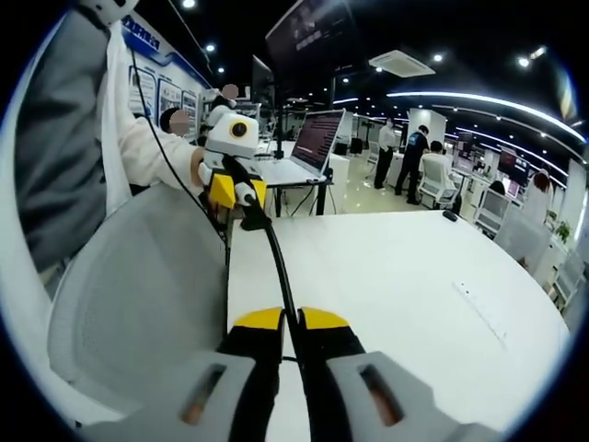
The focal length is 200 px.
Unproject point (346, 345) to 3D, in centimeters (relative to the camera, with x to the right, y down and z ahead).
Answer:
(2.1, 5.2, 6.7)

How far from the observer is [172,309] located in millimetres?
233

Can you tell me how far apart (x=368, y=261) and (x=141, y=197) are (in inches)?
21.21

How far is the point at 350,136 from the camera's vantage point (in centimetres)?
534.8

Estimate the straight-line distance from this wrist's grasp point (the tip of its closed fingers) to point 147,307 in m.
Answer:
0.22

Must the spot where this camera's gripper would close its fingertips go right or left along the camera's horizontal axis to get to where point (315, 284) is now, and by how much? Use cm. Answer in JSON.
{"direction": "right", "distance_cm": 4.1}

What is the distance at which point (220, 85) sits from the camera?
356.9cm

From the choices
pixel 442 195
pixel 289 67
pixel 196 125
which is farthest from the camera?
pixel 196 125

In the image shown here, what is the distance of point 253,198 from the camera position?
197 mm

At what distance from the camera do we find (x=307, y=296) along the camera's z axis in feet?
1.25

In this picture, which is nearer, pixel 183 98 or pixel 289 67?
pixel 289 67

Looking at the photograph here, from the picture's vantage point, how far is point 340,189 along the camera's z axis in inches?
88.05

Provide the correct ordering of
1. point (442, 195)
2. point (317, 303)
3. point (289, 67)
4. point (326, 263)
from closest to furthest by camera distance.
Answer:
point (317, 303)
point (326, 263)
point (289, 67)
point (442, 195)

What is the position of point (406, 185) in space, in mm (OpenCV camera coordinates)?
(2358, -767, 3571)

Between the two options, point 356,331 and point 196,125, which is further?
point 196,125

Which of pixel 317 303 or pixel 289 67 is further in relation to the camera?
pixel 289 67

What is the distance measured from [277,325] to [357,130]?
20.211 ft

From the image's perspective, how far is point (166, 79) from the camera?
1697mm

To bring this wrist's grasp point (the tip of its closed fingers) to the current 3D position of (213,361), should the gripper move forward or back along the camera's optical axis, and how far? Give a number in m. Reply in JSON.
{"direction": "back", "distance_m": 0.074}

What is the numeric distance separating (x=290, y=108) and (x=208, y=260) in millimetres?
5058

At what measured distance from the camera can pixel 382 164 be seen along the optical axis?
354.1 cm

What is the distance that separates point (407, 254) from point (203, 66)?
14.764 feet

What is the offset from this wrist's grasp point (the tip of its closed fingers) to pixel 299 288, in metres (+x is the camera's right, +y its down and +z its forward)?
(0.006, 0.081, 0.273)

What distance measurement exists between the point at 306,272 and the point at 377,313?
0.631 ft

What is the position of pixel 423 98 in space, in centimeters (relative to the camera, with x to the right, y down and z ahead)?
(376.7, -358.6, 386.1)

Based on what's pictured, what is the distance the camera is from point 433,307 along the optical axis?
33.3 cm

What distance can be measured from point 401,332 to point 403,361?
0.07 metres
